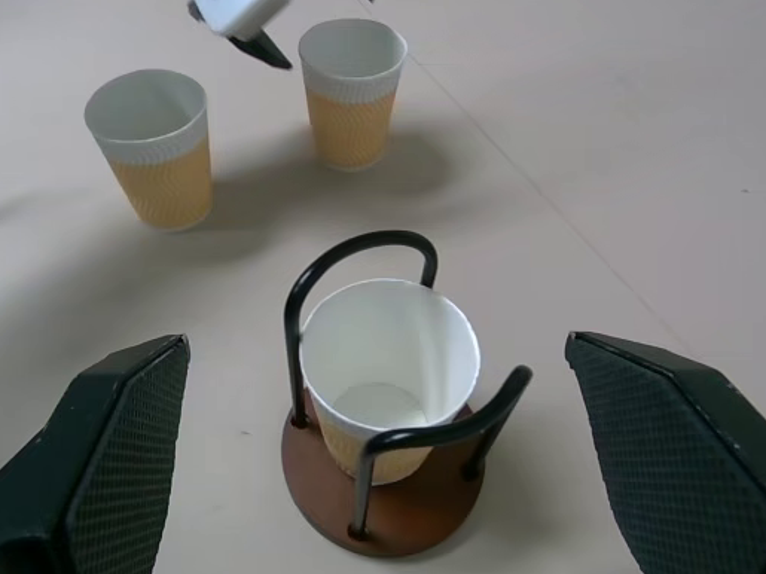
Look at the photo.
1. Measure the width of the top cup located at (x=351, y=57) from the image. Give it in inches.
2.3
2. Longest visible extent of the top cup located at (x=351, y=57) (inches)?
4.0
3. Give the depth of the top cup located at (x=351, y=57) relative to the camera. Give it in inches.
15.9
